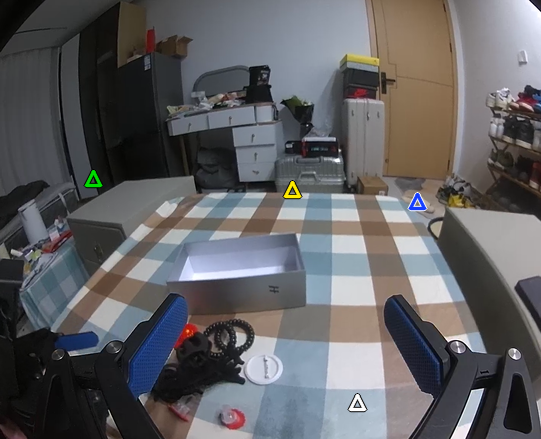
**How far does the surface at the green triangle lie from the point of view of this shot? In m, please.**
2.33

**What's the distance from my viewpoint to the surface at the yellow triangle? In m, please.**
1.63

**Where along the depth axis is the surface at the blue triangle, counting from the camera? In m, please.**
1.42

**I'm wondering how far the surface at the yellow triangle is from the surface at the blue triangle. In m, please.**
0.90

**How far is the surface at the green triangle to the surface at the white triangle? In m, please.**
3.26

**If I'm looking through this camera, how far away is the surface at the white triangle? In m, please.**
0.17

